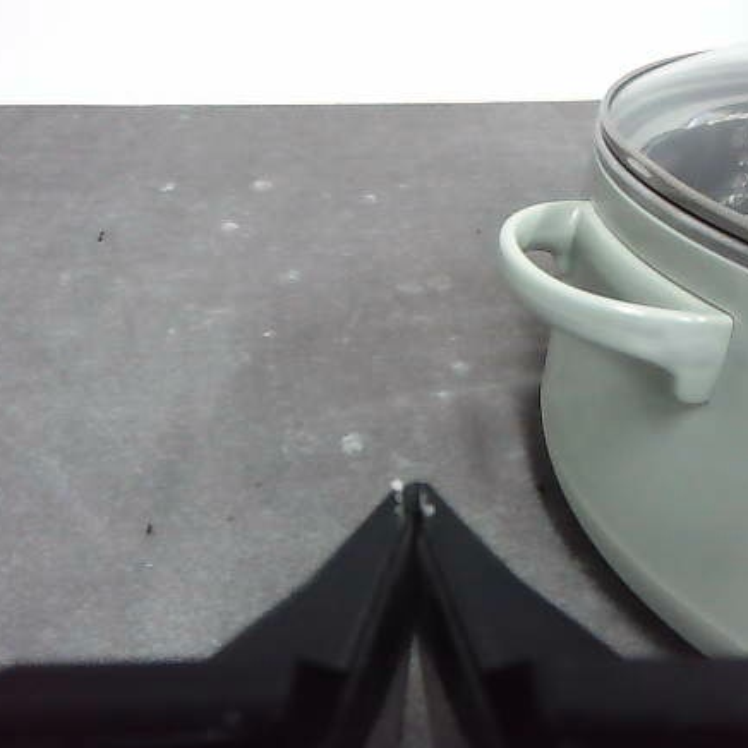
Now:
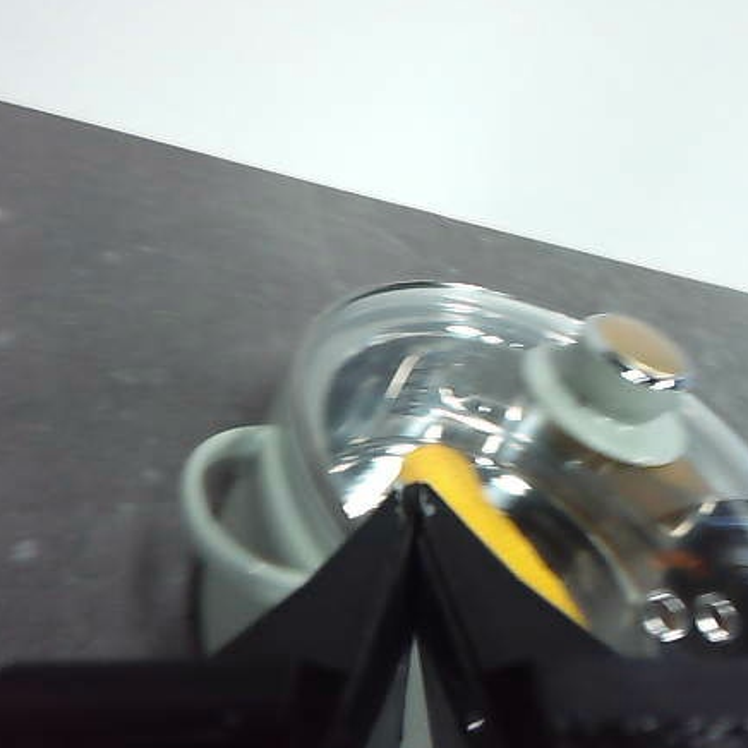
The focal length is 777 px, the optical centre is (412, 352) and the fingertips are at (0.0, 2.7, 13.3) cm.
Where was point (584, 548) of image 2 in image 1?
out of view
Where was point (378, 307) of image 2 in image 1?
[676, 91]
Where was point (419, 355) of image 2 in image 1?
out of view
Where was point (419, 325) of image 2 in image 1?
out of view
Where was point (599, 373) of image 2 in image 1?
out of view
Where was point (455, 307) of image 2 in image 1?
out of view
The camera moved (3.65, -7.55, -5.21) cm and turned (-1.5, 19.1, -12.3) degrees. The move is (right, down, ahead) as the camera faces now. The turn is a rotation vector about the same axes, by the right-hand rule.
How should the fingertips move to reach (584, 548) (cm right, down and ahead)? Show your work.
Match in image 1: out of view, so can't triangulate
Depth: about 37.1 cm
Right of the camera = (x - centre x) * depth / focal length = (584 - 412) * 37.1 / 777 = 8.2 cm
Down from the camera = (y - centre y) * depth / focal length = (548 - 352) * 37.1 / 777 = 9.4 cm
From the fingertips = (right, down, depth) - fingertips = (8.2, 9.4, 37.1) - (0.0, 2.7, 13.3) = (8.2, 6.7, 23.8) cm
Between the fingers? no
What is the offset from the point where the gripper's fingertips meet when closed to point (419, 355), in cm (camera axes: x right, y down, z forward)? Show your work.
Match in image 1: out of view, so can't triangulate
Depth: about 38.5 cm
Right of the camera = (x - centre x) * depth / focal length = (419 - 412) * 38.5 / 777 = 0.3 cm
Down from the camera = (y - centre y) * depth / focal length = (355 - 352) * 38.5 / 777 = 0.1 cm
From the fingertips = (right, down, depth) - fingertips = (0.3, 0.1, 38.5) - (0.0, 2.7, 13.3) = (0.3, -2.6, 25.2) cm
Between the fingers? no
